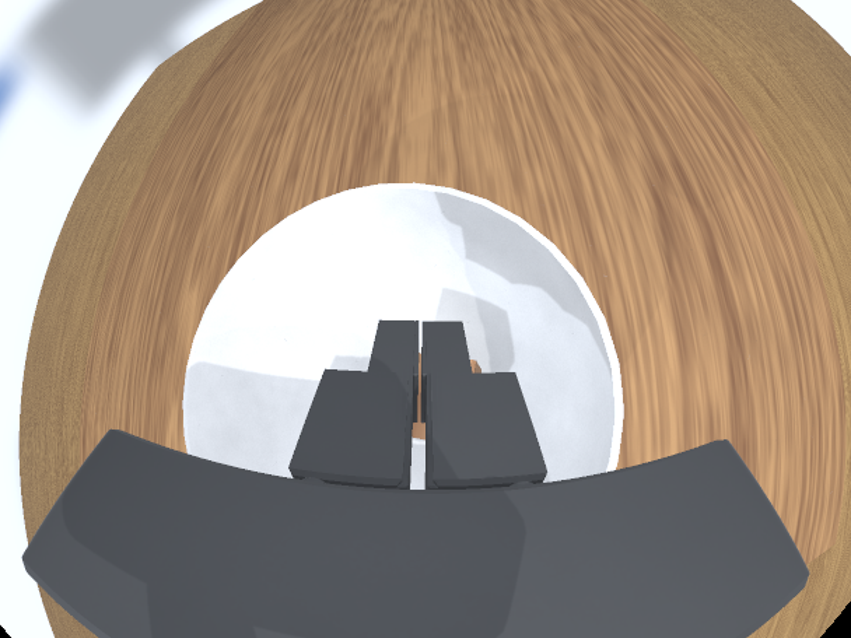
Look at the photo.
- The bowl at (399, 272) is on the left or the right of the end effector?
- left
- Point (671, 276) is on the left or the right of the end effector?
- right
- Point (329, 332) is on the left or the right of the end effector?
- left
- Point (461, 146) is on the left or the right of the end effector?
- right
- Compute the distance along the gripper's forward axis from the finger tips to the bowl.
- 2.8 inches
